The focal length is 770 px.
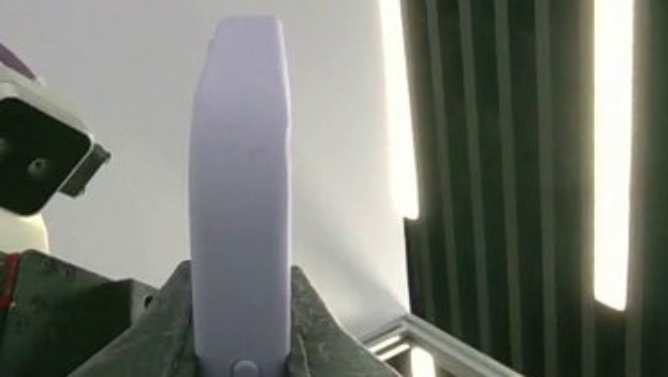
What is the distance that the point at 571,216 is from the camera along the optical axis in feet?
8.21

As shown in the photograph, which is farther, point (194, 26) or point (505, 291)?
point (505, 291)

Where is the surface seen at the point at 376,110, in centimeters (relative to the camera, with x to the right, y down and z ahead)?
(5.0, -9.9, 98.6)

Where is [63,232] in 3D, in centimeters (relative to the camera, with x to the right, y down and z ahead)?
(-28.9, 4.7, 80.1)

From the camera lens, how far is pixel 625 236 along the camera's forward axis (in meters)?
2.25

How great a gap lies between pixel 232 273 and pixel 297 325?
1.6cm

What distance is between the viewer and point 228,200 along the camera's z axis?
9.3cm

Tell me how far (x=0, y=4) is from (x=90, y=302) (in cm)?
53.5

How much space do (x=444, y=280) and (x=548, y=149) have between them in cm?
88.2

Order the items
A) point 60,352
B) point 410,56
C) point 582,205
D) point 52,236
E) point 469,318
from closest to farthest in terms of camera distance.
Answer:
point 60,352, point 52,236, point 582,205, point 410,56, point 469,318

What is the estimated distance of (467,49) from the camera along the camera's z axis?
2538 mm

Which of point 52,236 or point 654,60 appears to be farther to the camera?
point 654,60

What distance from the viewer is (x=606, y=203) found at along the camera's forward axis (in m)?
2.27

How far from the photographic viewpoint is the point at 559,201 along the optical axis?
8.153ft

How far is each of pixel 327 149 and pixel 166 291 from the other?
84.3 centimetres

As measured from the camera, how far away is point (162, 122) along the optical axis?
2.726 feet

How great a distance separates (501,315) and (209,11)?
2298 millimetres

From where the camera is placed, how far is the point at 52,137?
0.27 m

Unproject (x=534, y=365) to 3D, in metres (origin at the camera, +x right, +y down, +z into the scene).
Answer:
(0.701, 0.628, 2.830)

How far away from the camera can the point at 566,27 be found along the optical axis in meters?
2.25

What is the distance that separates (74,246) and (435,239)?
236.8cm

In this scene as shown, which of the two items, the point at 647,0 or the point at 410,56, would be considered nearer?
the point at 647,0

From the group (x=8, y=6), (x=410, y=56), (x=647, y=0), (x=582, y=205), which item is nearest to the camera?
(x=8, y=6)
